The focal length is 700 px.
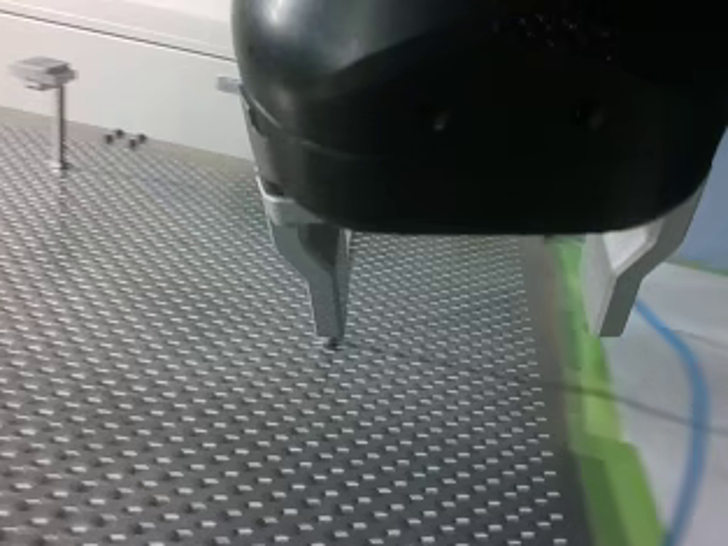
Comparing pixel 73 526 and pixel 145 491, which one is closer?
pixel 73 526

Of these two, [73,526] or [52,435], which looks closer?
[73,526]

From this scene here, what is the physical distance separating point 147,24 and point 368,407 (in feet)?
3.725

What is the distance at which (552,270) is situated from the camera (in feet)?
2.570

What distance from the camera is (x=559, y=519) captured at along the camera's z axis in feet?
1.410

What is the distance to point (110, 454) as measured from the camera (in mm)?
418

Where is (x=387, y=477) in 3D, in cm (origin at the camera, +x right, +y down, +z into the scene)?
(1.4, 12.8, 43.7)

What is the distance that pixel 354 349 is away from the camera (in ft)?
1.849

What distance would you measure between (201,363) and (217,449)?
0.093 metres

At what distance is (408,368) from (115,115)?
1.048m

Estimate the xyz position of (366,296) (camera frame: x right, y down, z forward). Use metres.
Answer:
(0.002, 0.021, 0.651)

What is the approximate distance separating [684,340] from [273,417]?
0.452 metres

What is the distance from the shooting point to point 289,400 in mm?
490

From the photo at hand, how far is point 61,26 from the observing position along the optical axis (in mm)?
1345

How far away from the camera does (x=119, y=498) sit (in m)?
0.394

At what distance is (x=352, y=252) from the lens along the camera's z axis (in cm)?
73.0

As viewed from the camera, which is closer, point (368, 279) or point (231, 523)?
point (231, 523)

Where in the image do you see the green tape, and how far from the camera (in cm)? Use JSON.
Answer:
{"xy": [596, 449], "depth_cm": 49.9}
